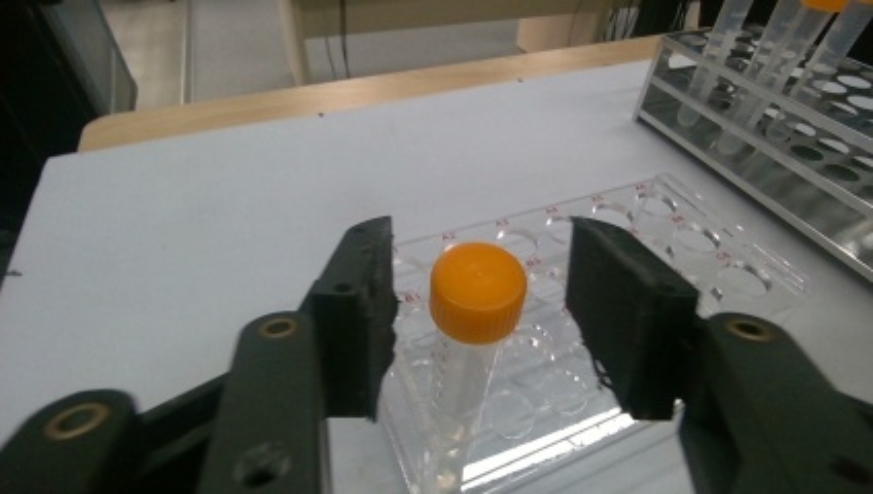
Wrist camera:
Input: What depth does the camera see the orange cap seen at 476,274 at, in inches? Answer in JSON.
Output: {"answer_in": 3.7}
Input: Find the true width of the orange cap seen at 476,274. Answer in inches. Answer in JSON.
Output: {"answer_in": 0.8}
